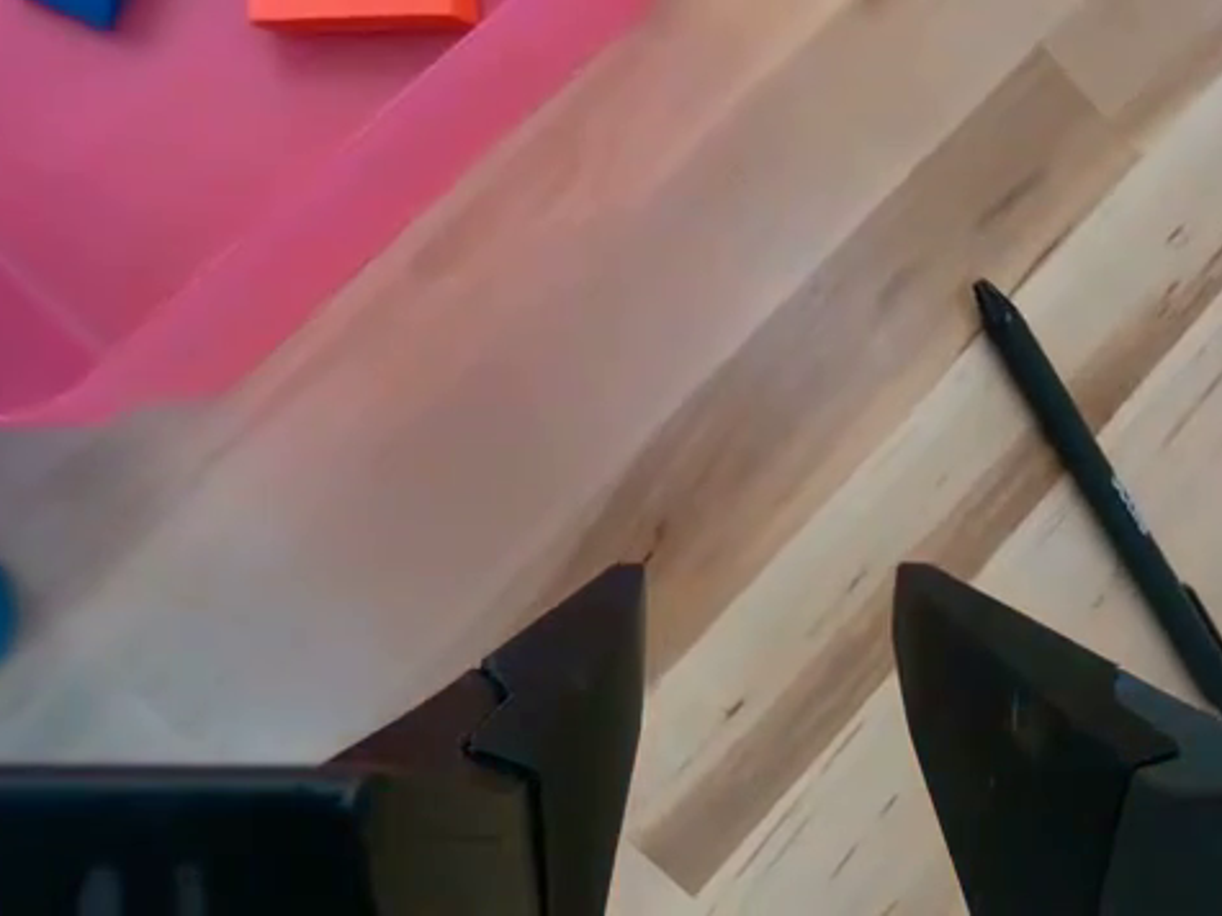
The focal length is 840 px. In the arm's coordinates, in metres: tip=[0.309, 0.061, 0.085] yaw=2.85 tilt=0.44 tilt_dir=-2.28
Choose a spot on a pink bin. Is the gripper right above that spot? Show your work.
Pink bin: at (150, 178)
Where the gripper would land: (673, 560)
Error right in the image ≈ -0.120 m
Error up in the image ≈ 0.086 m
Image right, in the arm's axes = (cos(yaw), sin(yaw)) = (cos(2.85), sin(2.85)) = (-0.958, 0.287)
Image up, in the arm's axes = (-sin(yaw), cos(yaw)) = (-0.287, -0.958)
Move = error right * image right + error up * image up = -0.120 * (-0.958, 0.287) + 0.086 * (-0.287, -0.958) = (0.090, -0.117) m
Target = tip + move = (0.309, 0.061) + (0.090, -0.117) = (0.399, -0.056) m
Distance to move = sqrt(0.090^2 + (-0.117)^2) = 0.148 m
Lined up (within 0.02 m)? 0.148 >= 0.02, so no
